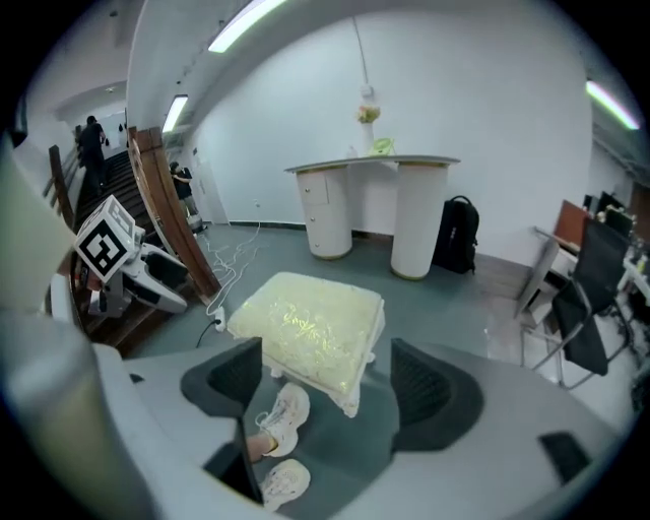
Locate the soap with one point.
I can't see the soap here.
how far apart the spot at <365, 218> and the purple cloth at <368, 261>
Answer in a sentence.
I can't spot any purple cloth.
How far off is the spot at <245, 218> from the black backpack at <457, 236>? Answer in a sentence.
The straight-line distance between the black backpack at <457, 236> and the spot at <245, 218> is 278.5cm.
